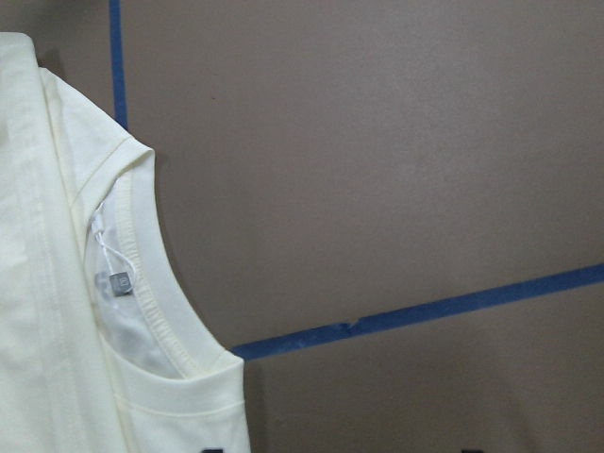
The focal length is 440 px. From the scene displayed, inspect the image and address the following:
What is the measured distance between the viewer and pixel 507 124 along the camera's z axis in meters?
0.28

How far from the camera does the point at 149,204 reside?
0.996 feet

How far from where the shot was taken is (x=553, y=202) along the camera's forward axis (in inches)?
10.19

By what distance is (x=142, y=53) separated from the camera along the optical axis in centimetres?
35.0

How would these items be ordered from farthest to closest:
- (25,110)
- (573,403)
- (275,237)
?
(25,110)
(275,237)
(573,403)

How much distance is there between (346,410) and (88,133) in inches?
10.66

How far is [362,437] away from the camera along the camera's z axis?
9.22 inches

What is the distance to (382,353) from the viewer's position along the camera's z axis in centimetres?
24.6

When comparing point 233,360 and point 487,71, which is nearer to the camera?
point 233,360

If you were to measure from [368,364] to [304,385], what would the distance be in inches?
1.49

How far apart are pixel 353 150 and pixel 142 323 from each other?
17.6 centimetres

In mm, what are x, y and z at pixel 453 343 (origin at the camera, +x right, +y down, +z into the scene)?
(84, 66, 243)

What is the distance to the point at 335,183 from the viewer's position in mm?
286

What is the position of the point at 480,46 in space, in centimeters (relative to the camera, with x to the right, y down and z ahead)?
(12.3, -12.3, 30.1)

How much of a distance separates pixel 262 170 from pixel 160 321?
11.8 cm

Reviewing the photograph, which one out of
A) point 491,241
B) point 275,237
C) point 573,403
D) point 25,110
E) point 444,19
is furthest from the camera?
point 25,110

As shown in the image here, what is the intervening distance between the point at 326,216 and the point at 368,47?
0.13 m

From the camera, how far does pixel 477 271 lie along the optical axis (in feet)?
0.83

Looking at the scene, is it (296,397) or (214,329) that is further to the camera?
(214,329)

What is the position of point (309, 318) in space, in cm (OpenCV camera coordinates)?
(0.3, 5.5, 25.8)

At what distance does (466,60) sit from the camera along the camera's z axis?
0.982 feet

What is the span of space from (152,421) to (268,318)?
0.09 m

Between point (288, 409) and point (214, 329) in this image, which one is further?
point (214, 329)
